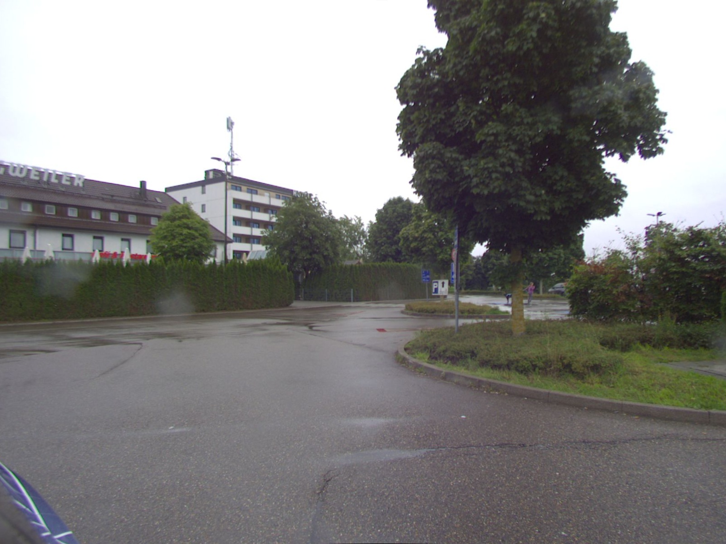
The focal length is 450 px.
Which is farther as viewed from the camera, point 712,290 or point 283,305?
point 283,305

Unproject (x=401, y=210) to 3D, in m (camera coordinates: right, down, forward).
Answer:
(4.37, -6.73, 50.27)

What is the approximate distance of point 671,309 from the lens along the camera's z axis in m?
9.74

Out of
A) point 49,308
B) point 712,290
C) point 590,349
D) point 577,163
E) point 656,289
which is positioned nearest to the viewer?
point 590,349

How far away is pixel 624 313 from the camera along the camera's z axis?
10.5 m

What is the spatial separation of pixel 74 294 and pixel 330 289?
17100 mm

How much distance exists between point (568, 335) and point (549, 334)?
531 millimetres

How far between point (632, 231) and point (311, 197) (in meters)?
30.0

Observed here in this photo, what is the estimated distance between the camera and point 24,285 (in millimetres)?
22371

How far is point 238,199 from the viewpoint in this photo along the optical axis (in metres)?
77.4

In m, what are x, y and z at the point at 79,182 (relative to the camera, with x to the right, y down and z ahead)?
(-28.77, -8.83, 47.52)

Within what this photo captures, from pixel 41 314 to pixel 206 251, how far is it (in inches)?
368

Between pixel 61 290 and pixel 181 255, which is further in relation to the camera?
pixel 181 255

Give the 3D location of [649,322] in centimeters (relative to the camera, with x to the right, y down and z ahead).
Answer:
(660, 113, 1012)

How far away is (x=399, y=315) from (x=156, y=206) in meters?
42.3

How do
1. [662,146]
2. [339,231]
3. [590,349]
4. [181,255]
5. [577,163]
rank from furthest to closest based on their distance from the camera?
[339,231], [181,255], [577,163], [662,146], [590,349]

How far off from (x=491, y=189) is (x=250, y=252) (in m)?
76.0

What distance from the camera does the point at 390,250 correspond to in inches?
1939

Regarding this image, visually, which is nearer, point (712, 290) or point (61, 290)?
point (712, 290)

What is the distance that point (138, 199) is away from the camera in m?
53.1

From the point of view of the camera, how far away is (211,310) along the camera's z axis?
27.2m

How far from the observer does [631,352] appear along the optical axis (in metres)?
7.67

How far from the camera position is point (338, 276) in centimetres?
3538
